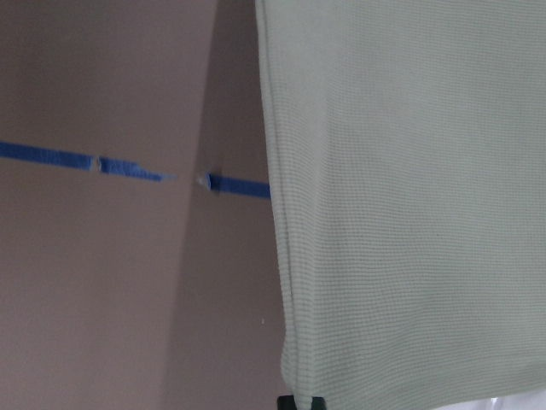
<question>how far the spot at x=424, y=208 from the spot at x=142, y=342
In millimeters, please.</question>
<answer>216</answer>
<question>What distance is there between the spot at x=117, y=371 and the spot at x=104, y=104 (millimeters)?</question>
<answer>189</answer>
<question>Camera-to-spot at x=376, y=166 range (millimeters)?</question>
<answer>244</answer>
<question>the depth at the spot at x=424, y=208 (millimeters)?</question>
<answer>252</answer>
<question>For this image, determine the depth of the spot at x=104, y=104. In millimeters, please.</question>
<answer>271</answer>
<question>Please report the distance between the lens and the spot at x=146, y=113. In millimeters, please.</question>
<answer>273</answer>
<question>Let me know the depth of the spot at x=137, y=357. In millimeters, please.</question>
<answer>287</answer>
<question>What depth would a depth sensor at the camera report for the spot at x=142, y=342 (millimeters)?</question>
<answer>286</answer>
